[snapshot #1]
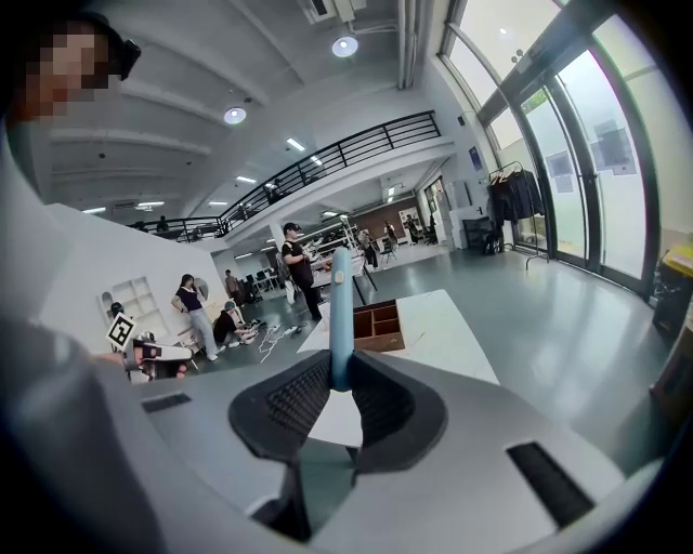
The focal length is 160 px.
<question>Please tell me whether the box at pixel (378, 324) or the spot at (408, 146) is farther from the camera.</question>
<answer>The spot at (408, 146)</answer>
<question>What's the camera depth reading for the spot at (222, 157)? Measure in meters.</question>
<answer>About 4.18 m</answer>
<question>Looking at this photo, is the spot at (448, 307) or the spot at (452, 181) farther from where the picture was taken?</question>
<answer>The spot at (452, 181)</answer>
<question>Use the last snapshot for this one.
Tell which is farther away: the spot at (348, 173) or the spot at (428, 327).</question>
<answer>The spot at (348, 173)</answer>
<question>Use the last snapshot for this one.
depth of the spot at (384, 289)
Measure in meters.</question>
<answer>About 3.14 m</answer>
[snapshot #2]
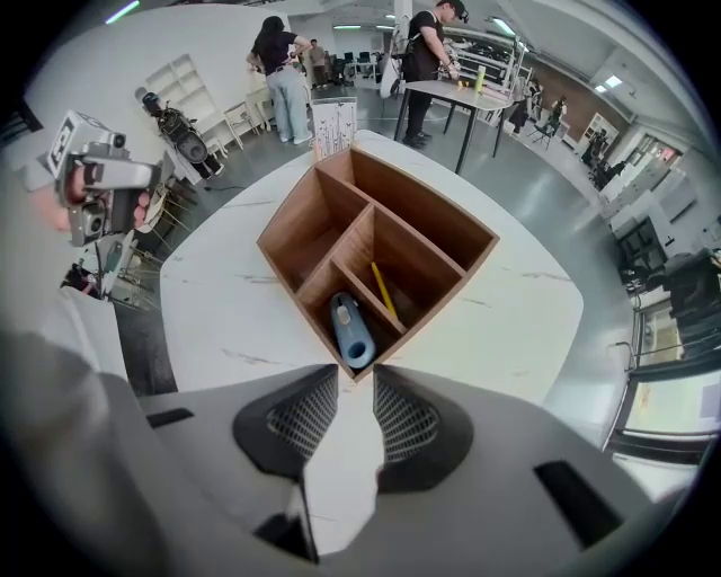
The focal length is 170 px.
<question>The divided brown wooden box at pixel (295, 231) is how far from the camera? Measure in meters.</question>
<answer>About 0.22 m</answer>
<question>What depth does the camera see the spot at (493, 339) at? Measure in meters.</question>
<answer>About 0.19 m</answer>
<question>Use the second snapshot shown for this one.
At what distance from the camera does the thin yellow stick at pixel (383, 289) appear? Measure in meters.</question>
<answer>About 0.20 m</answer>
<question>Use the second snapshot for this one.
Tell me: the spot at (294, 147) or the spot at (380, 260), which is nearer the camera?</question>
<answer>The spot at (380, 260)</answer>
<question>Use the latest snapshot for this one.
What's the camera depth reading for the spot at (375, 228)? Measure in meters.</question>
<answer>About 0.16 m</answer>
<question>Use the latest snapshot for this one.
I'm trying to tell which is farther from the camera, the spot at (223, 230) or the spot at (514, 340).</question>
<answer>The spot at (223, 230)</answer>
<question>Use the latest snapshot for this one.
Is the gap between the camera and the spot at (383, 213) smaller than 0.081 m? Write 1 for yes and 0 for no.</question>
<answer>0</answer>
